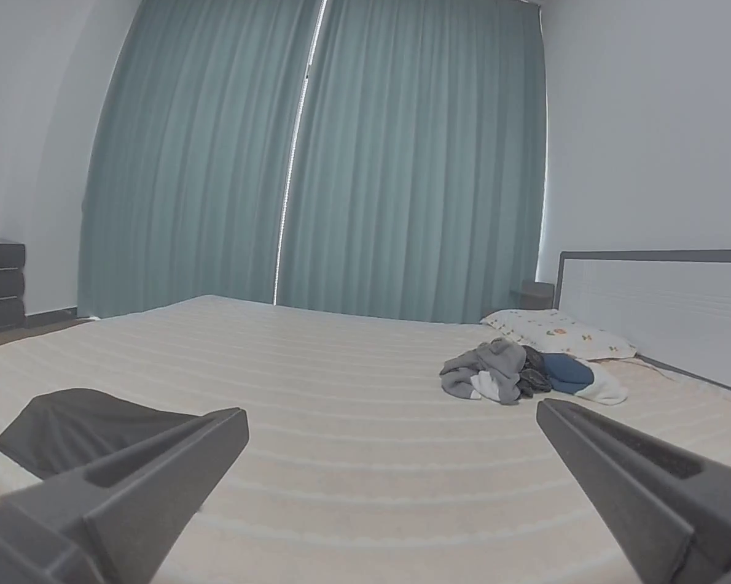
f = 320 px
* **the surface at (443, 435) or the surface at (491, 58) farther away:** the surface at (491, 58)
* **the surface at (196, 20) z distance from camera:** 173cm
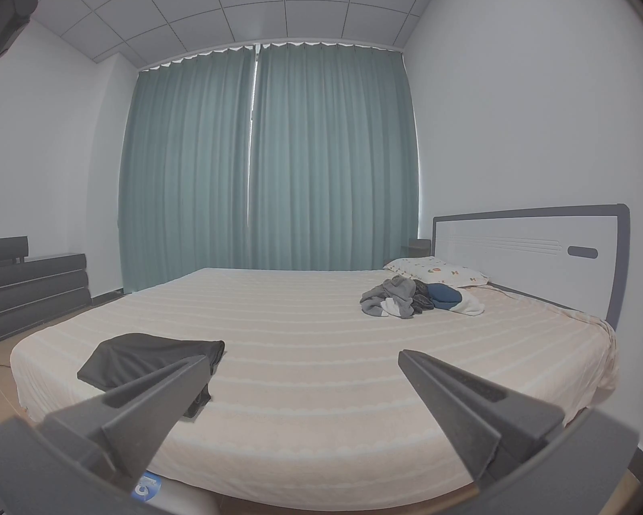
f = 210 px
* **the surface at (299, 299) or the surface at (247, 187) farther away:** the surface at (247, 187)
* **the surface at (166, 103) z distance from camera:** 162cm
